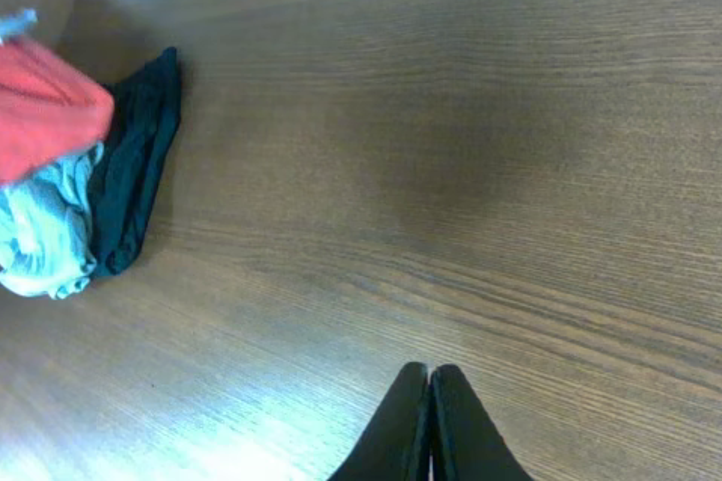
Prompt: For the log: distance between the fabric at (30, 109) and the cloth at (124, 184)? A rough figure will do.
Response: 11 centimeters.

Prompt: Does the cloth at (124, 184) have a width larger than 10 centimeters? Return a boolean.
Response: False

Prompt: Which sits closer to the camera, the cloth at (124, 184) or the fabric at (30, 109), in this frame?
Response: The fabric.

